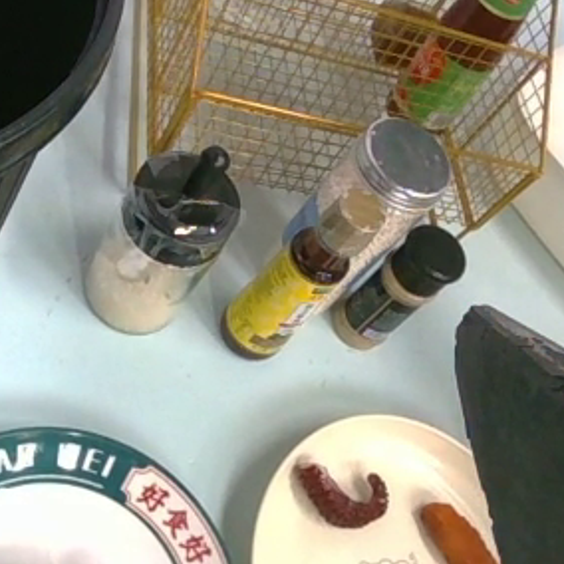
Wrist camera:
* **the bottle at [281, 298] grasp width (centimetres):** 3.6
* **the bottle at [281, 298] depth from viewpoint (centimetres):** 49.7
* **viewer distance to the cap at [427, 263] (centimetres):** 51.6
